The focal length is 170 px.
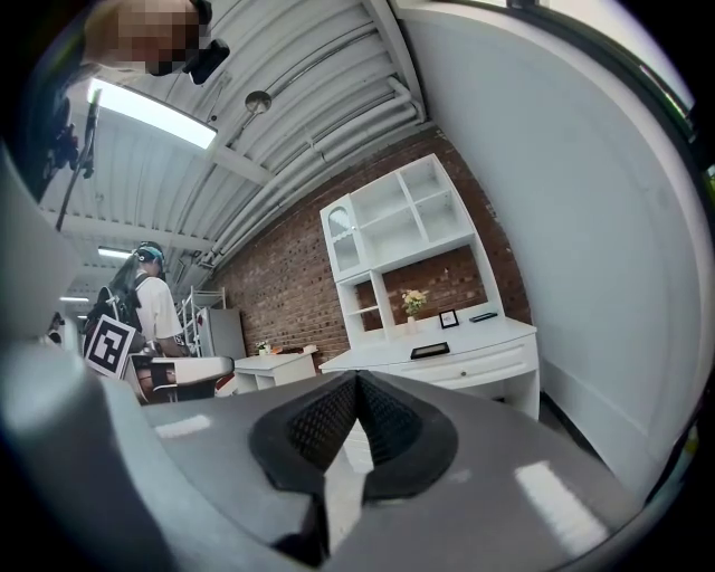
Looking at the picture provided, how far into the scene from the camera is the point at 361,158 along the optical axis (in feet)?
4.975

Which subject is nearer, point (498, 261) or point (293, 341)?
point (498, 261)

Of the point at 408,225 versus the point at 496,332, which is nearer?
the point at 496,332

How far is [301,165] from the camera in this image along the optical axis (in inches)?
55.02

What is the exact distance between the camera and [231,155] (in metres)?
1.210

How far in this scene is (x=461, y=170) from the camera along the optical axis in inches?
43.49

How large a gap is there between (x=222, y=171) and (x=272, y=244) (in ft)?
3.618

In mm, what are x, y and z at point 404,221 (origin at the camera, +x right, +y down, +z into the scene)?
(343, -494, 1189)

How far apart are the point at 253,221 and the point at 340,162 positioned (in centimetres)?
134.0

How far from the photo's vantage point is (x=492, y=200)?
3.181 ft

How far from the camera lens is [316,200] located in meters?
1.759

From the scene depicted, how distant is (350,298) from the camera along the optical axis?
4.238ft

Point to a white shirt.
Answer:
(158, 314)

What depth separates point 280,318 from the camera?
6.280ft

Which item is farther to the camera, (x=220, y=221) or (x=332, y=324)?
(x=220, y=221)

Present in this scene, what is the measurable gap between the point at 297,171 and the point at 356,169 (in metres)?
0.635

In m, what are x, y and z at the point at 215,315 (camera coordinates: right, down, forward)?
(-2.021, 0.389, 1.938)

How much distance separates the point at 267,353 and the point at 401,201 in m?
2.199
